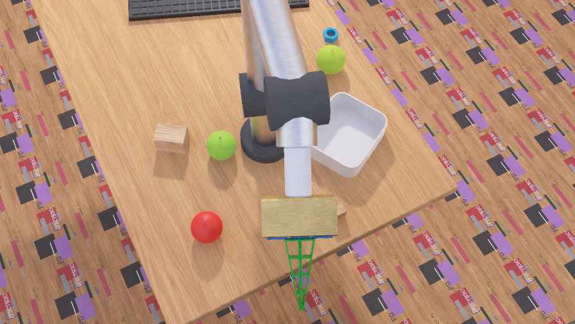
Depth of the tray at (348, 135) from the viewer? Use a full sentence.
From the viewpoint of this photo, the tray at (348, 135) is 1.29m away.
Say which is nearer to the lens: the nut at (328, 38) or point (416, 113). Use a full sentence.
Between the nut at (328, 38) and point (416, 113), the one that comes first in depth is the nut at (328, 38).
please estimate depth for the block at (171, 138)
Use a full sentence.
The camera depth at the block at (171, 138) is 1.23m.
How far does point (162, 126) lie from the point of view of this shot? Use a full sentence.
The estimated depth of point (162, 126) from the camera is 1.24m.
